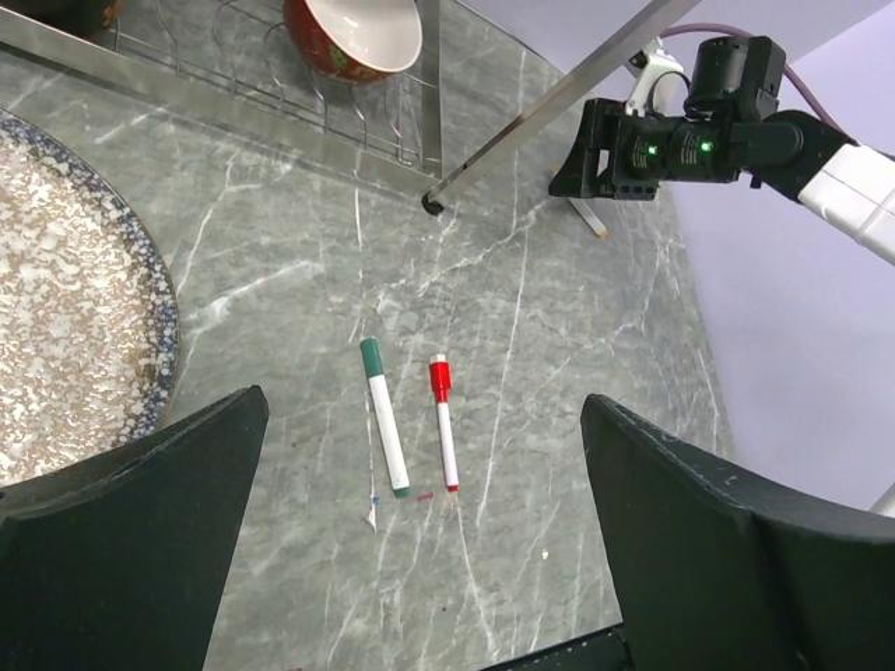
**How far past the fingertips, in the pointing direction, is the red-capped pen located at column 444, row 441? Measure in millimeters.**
~139 millimeters

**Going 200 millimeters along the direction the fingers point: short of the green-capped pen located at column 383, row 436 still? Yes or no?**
no

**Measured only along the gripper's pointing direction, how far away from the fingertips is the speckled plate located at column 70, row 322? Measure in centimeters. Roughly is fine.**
~12 centimeters

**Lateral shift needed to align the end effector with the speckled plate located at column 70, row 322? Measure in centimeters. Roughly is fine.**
21 centimeters to the left

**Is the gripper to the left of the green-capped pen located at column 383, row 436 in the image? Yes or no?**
no

